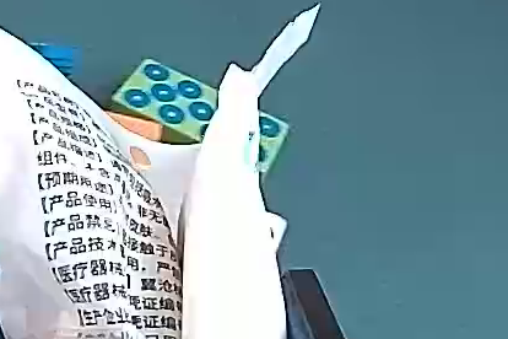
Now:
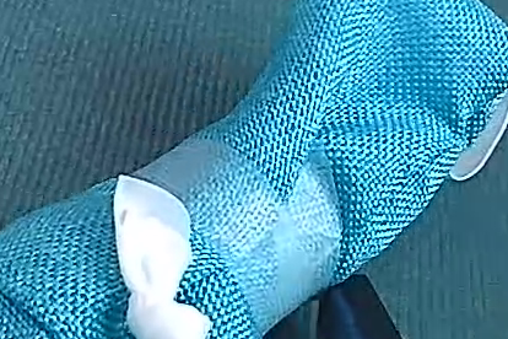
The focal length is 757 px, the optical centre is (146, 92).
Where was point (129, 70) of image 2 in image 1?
out of view
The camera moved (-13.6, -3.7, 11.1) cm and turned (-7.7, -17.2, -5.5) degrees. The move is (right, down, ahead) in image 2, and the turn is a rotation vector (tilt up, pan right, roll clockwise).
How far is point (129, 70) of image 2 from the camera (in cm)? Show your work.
In image 1: out of view, so can't triangulate
Depth ≈ 16.7 cm
